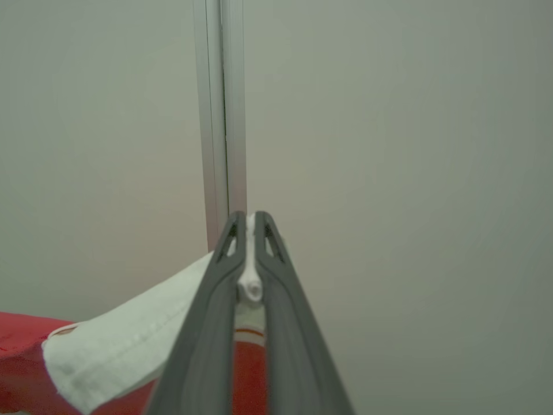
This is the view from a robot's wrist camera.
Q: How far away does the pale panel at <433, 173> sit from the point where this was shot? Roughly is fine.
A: ~41 cm
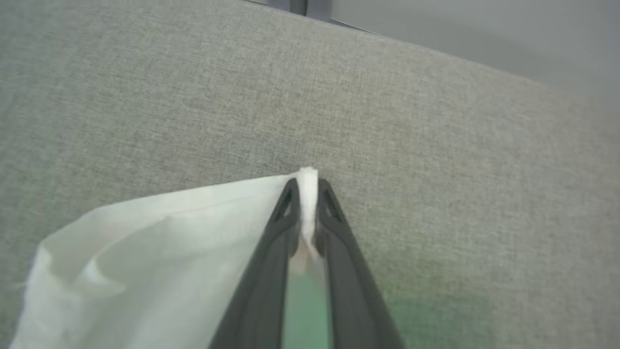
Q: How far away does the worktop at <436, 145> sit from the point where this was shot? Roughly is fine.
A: ~11 cm
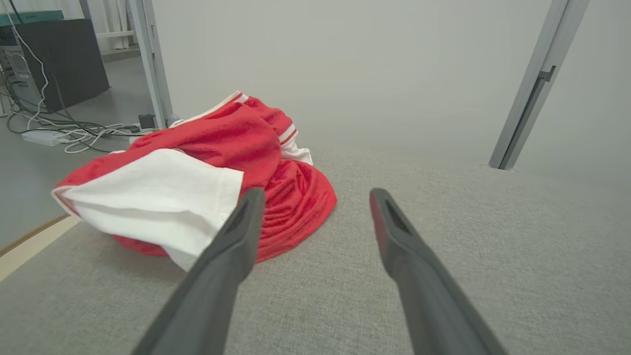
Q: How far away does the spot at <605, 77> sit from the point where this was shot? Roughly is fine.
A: ~55 cm
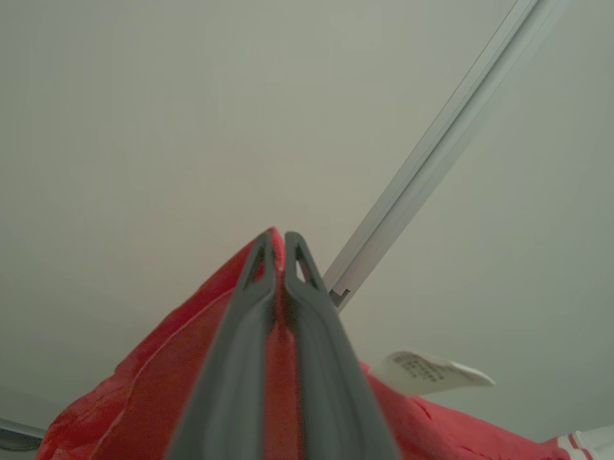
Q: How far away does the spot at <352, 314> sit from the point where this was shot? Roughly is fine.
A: ~52 cm
